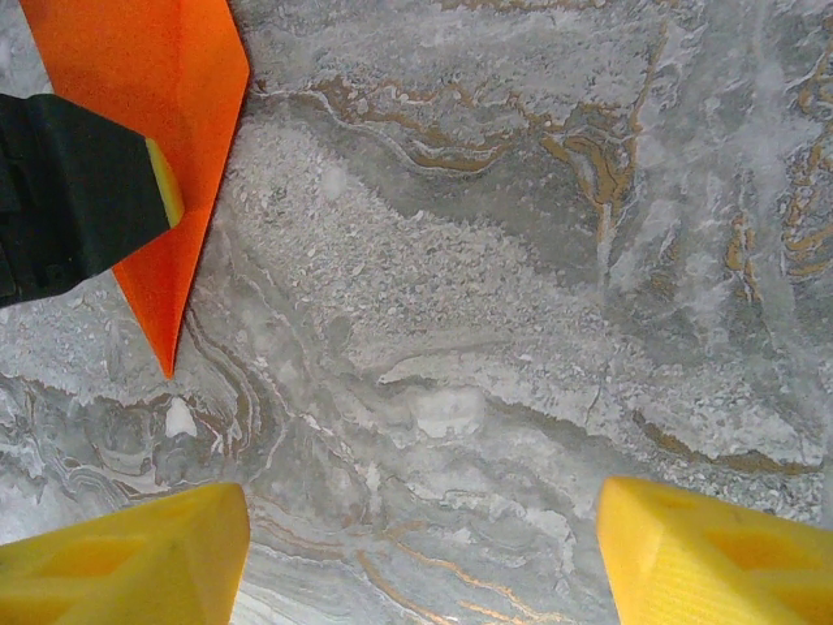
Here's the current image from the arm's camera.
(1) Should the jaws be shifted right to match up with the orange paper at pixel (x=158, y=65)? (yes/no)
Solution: no
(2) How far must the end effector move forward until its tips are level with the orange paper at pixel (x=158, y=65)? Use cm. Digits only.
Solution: 18.9
